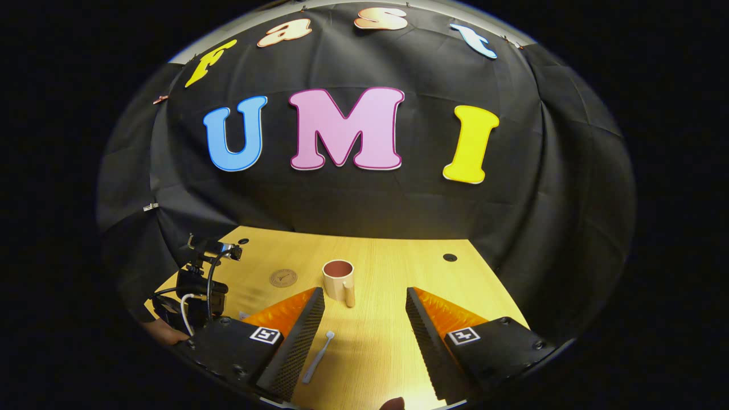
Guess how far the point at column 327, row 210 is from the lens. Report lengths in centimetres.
66.9
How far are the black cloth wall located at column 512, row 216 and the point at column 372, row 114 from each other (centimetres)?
73.8
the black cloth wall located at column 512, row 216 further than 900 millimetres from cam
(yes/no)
No
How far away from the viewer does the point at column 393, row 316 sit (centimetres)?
35.6
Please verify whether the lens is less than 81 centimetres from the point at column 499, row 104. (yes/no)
Yes
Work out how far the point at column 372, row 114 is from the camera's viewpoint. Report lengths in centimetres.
47.9
